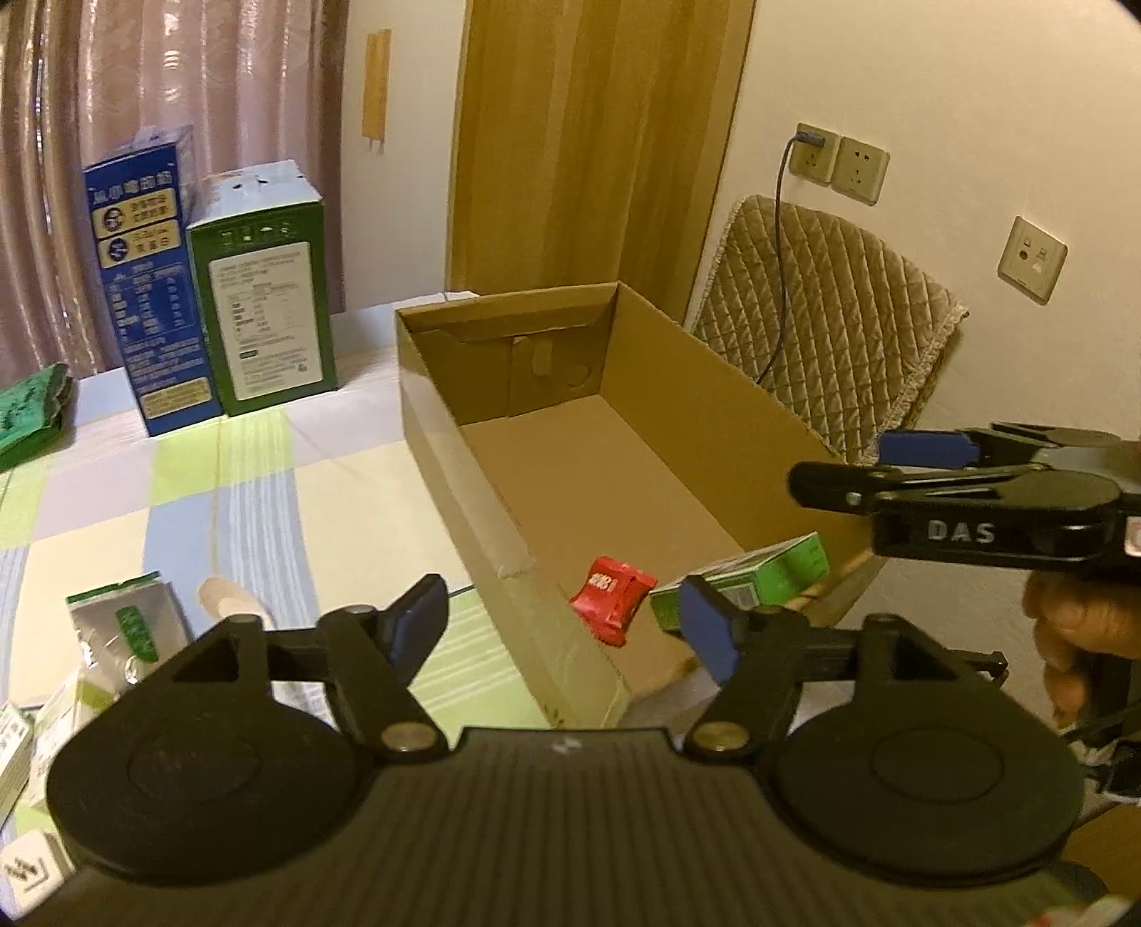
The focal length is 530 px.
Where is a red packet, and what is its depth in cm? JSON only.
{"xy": [610, 589], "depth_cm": 35.4}
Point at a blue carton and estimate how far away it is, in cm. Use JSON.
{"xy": [147, 299], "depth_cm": 34.5}
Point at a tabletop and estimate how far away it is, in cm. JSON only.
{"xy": [129, 513], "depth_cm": 34.9}
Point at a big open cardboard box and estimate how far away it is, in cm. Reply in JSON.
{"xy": [721, 420], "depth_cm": 40.7}
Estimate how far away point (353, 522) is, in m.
0.391
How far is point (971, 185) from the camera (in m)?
0.483
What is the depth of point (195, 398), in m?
0.430
